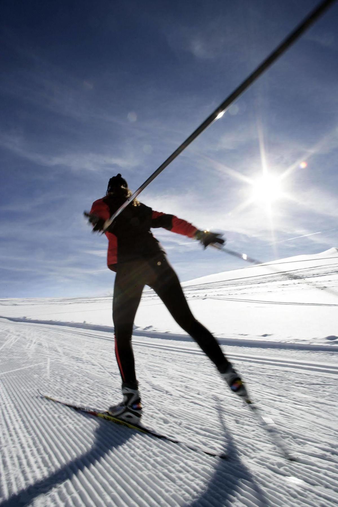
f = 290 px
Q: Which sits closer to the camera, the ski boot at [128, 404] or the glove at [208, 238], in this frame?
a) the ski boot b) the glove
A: a
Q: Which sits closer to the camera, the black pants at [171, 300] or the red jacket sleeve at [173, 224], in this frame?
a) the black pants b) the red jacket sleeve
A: a
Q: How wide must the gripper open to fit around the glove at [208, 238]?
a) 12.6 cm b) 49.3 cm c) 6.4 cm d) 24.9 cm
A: a
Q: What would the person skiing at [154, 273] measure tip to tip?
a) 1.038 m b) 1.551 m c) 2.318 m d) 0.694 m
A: b
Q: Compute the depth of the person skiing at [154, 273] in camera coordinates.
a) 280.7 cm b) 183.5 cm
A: b
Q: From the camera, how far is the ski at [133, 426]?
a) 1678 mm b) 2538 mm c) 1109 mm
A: a
